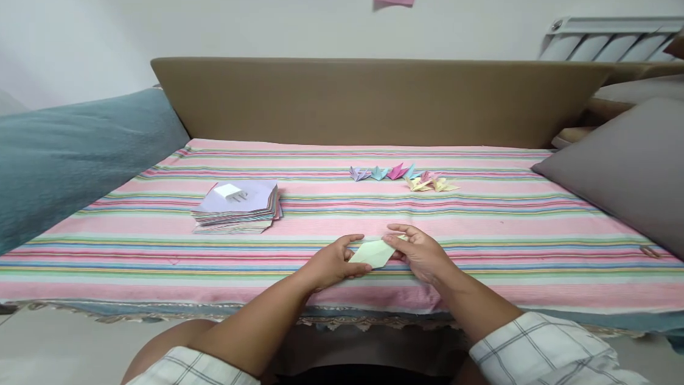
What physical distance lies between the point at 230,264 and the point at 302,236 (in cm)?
13.7

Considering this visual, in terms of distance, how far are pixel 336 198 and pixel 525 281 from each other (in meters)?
0.41

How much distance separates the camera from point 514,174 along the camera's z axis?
0.60m

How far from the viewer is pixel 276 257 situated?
359 millimetres

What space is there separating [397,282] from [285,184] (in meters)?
0.41

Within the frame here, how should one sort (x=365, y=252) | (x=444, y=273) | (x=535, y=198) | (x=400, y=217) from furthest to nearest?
(x=535, y=198) > (x=400, y=217) > (x=365, y=252) > (x=444, y=273)

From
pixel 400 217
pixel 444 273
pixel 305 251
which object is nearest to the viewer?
pixel 444 273

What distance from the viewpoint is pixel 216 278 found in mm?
338

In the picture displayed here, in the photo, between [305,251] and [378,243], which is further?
[305,251]

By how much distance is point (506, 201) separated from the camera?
0.49 m

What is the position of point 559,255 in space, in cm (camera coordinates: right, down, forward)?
(40.8, 15.6, 34.9)

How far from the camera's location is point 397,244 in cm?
29.6

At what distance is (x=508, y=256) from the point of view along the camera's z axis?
34.9 cm

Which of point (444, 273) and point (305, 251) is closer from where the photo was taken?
point (444, 273)

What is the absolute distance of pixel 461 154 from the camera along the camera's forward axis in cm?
72.5

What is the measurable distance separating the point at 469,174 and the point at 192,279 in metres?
0.75

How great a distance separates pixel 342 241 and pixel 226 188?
287mm

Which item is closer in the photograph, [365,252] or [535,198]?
[365,252]

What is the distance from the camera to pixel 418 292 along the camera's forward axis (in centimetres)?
32.2

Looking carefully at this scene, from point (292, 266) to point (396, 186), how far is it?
1.216 feet

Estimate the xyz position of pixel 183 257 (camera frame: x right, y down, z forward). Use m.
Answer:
(-0.295, 0.160, 0.372)

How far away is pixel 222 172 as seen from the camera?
2.032 ft

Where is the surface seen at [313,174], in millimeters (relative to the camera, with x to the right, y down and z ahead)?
(-88, -74, 596)
